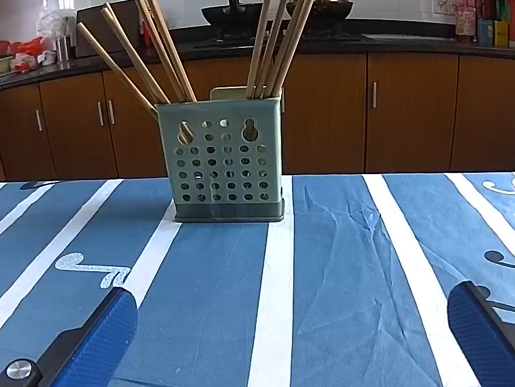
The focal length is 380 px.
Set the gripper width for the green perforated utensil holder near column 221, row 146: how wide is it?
~13.0 cm
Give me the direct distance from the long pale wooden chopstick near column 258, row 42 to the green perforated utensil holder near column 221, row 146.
~12.2 cm
